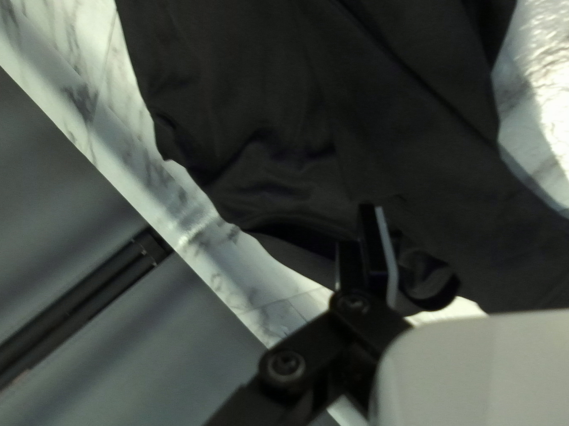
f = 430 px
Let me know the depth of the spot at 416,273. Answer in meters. Approx. 0.263 m
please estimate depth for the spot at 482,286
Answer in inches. Approx. 10.2 in
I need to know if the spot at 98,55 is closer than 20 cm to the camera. No
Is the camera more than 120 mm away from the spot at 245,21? Yes
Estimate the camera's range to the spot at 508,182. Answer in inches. Approx. 8.0 in
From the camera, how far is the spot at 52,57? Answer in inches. Approx. 19.4 in
